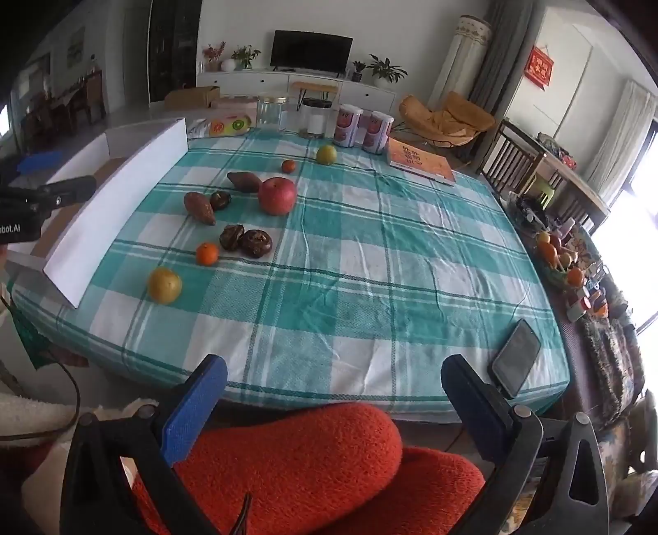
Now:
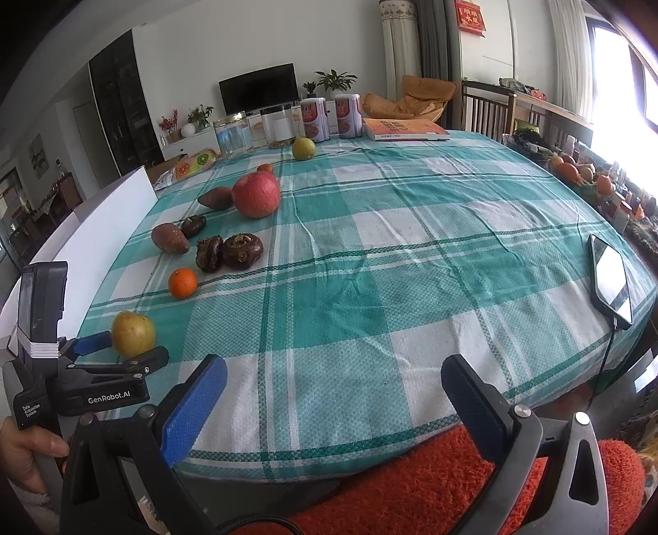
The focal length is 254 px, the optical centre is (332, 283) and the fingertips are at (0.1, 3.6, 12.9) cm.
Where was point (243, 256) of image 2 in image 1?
[257, 250]
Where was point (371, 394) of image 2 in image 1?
[312, 367]
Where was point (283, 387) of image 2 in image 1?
[264, 348]
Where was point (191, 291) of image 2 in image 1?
[213, 262]
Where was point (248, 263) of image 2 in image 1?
[258, 255]
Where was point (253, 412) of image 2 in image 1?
[243, 358]
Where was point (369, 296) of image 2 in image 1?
[330, 308]
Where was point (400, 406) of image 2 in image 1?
[326, 379]
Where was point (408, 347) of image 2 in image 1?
[341, 348]
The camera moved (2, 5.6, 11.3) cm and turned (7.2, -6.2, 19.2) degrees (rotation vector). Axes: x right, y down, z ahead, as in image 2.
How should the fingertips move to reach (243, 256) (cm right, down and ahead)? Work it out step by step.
Match in image 1: (257, 250)
Lens distortion: small
Without the rotation = (257, 250) rotated by (-7.2, 6.2, -19.2) degrees = (285, 303)
Disparity in y = 303 - 256 = 47 px
Pixels from centre = 303 - 283 = 20 px
Depth = (focal length * move down - pixels from centre * move ahead) / disparity = (254 * 5.6 - 20 * 11.3) / 47 = (1422.4 - 226) / 47 = 1196.4 / 47 = 25.5 cm
Right of the camera ~ -9.5 cm
Down from the camera ~ -2.8 cm
Offset = (right, down, depth) - fingertips = (-9.5, -2.8, 25.5) - (0.1, 3.6, 12.9) = (-9.6, -6.4, 12.6) cm
Between the fingers? no
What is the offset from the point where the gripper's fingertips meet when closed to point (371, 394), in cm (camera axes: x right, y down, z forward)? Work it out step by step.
Match in image 1: (312, 367)
Lens distortion: small
Without the rotation = (312, 367) rotated by (-7.2, 6.2, -19.2) degrees = (375, 401)
Disparity in y = 401 - 394 = 7 px, too small to triangulate
Estimated depth ~ 15.5 cm
Right of the camera ~ 2.5 cm
Down from the camera ~ 7.3 cm
Offset = (right, down, depth) - fingertips = (2.5, 7.3, 15.5) - (0.1, 3.6, 12.9) = (2.4, 3.7, 2.6) cm
Between the fingers? no
